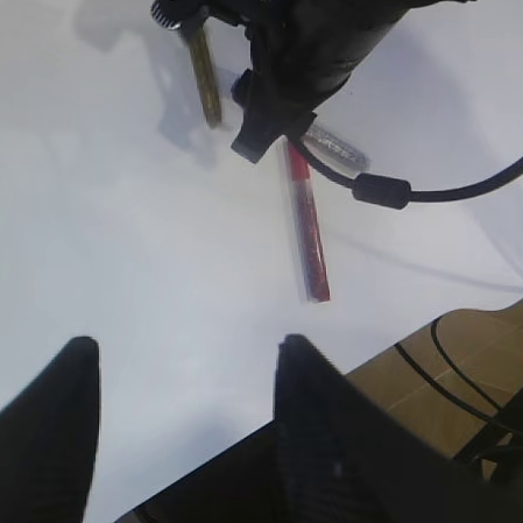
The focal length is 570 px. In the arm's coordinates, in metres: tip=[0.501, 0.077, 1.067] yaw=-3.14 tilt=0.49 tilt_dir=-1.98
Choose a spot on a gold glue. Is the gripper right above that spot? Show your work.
Gold glue: at (206, 75)
Spot straight below the gripper: (95, 298)
Error right in the picture: about 0.080 m
Error up in the picture: about 0.172 m
Picture right, in the arm's axes = (cos(yaw), sin(yaw)) = (cos(-3.14), sin(-3.14)) = (-1.000, -0.002)
Picture up, in the arm's axes = (-sin(yaw), cos(yaw)) = (0.002, -1.000)
Move = error right * picture right + error up * picture up = 0.080 * (-1.000, -0.002) + 0.172 * (0.002, -1.000) = (-0.080, -0.172) m
Goal = tip + move = (0.501, 0.077) + (-0.080, -0.172) = (0.421, -0.095) m
Length of the move = sqrt((-0.080)^2 + (-0.172)^2) = 0.190 m
Lined up (within 0.02 m)? 0.190 >= 0.02, so no
